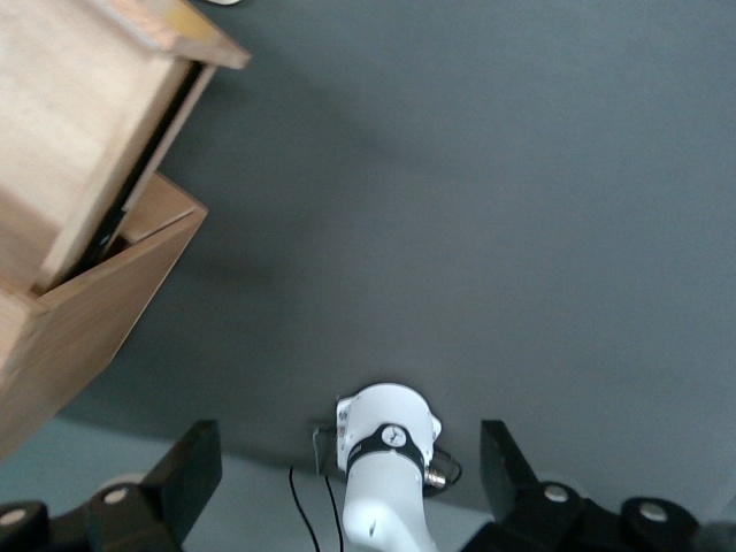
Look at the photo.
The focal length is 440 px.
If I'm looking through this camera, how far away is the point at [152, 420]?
0.807 metres.
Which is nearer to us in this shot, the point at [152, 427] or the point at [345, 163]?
The point at [345, 163].
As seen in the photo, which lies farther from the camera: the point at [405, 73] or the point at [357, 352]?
The point at [357, 352].
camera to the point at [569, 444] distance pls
0.781 metres.
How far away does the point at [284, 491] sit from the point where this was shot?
0.859 metres.
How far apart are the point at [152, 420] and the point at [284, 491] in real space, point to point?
0.285 metres.
